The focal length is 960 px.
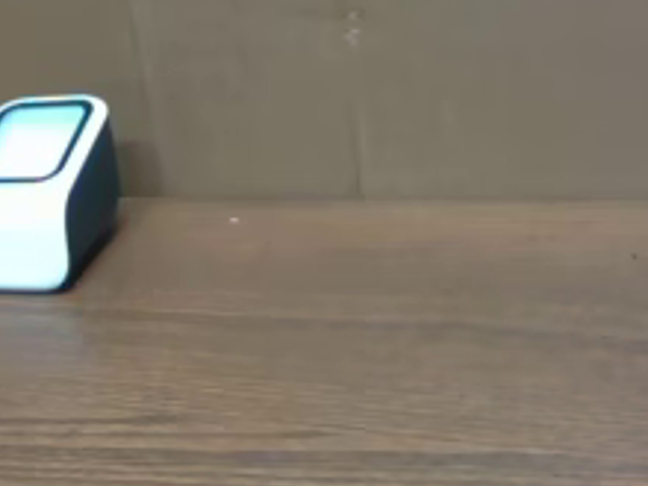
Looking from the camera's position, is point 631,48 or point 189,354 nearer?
point 189,354

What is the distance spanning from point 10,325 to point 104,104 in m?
0.21

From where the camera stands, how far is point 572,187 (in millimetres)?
622

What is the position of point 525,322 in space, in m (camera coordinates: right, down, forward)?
(0.098, 0.040, 0.498)

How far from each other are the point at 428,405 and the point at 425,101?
0.24 meters

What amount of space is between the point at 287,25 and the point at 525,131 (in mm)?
163

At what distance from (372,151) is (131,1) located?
0.630 feet

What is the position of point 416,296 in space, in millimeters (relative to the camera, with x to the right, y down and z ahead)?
(47, 29, 531)

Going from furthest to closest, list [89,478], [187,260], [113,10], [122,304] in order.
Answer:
[113,10] → [187,260] → [122,304] → [89,478]

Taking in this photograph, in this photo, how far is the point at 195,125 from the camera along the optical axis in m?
0.67

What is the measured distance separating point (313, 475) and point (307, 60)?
313 mm

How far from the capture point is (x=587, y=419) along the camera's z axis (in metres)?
0.42

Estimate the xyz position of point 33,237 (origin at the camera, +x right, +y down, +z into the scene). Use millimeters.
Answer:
(-174, -4, 553)

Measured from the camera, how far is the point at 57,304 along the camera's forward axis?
1.814 feet

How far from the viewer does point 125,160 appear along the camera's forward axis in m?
0.70

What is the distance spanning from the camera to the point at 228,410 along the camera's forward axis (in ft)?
1.46

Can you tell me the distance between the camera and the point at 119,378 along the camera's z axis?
1.565ft

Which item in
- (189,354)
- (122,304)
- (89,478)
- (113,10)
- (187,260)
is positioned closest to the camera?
(89,478)

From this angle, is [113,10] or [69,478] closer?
[69,478]

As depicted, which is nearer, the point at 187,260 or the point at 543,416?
the point at 543,416

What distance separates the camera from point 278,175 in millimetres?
669

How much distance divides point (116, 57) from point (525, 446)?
40.0 cm

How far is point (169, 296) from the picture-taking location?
553 mm
